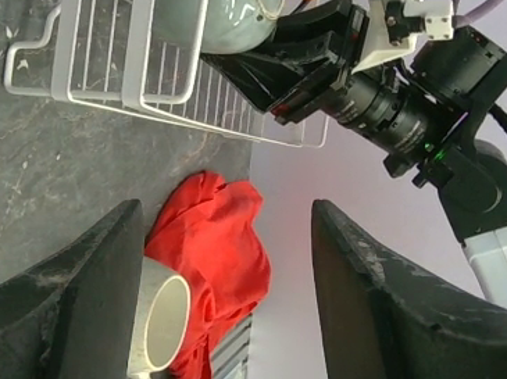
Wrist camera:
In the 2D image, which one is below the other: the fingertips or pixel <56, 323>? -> Pixel <56, 323> appears below the fingertips in the 2D image.
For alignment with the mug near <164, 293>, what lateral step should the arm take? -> From here, 56 mm to the left.
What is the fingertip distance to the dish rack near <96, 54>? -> Something like 345 mm.
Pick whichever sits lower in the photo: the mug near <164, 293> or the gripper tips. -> The mug near <164, 293> is lower in the photo.
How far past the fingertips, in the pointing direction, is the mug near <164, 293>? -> Roughly 112 mm ahead of the tips.
